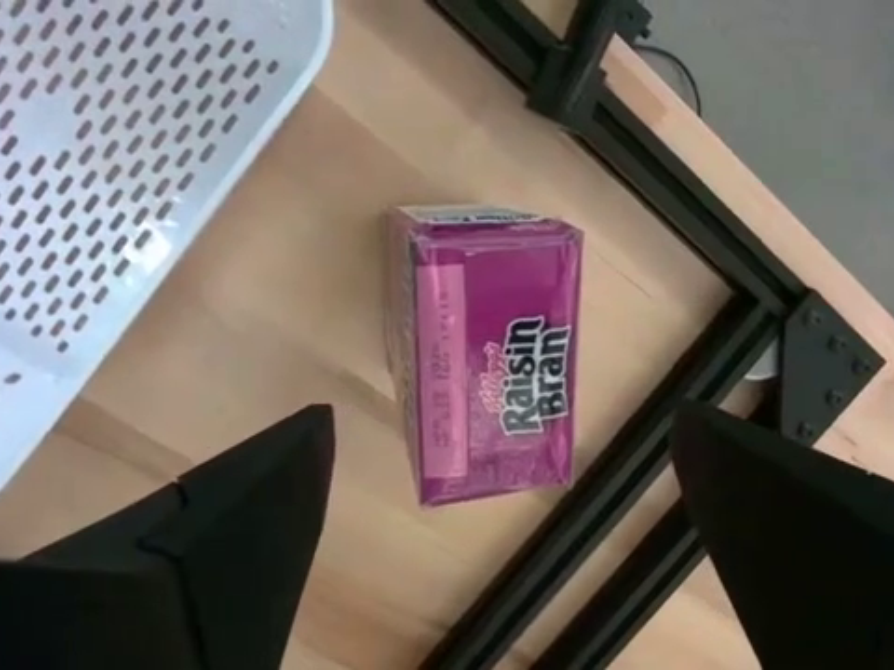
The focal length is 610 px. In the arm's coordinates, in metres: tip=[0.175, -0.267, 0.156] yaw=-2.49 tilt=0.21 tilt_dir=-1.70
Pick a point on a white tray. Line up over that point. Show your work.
White tray: at (77, 118)
Going straight down, the gripper lands at: (478, 374)
Offset right in the image ≈ -0.134 m
Offset up in the image ≈ 0.072 m
Image right, in the arm's axes = (cos(yaw), sin(yaw)) = (cos(-2.49), sin(-2.49)) = (-0.795, -0.606)
Image up, in the arm's axes = (-sin(yaw), cos(yaw)) = (0.606, -0.795)
Move = offset right × image right + offset up × image up = -0.134 × (-0.795, -0.606) + 0.072 × (0.606, -0.795) = (0.150, 0.024) m
Goal = tip + move = (0.175, -0.267) + (0.150, 0.024) = (0.325, -0.243) m
Length of the move = √(0.150² + 0.024²) = 0.152 m
Lined up before moving (within 0.02 m)? 0.152 ≥ 0.02, so no
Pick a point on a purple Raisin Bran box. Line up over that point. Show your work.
Purple Raisin Bran box: at (483, 259)
Going straight down, the gripper lands at: (478, 374)
Offset right in the image ≈ 0.001 m
Offset up in the image ≈ 0.027 m
Image right, in the arm's axes = (cos(yaw), sin(yaw)) = (cos(-2.49), sin(-2.49)) = (-0.795, -0.606)
Image up, in the arm's axes = (-sin(yaw), cos(yaw)) = (0.606, -0.795)
Move = offset right × image right + offset up × image up = 0.001 × (-0.795, -0.606) + 0.027 × (0.606, -0.795) = (0.016, -0.022) m
Goal = tip + move = (0.175, -0.267) + (0.016, -0.022) = (0.191, -0.289) m
Length of the move = √(0.016² + (-0.022)²) = 0.027 m
Lined up before moving (within 0.02 m)? 0.027 ≥ 0.02, so no
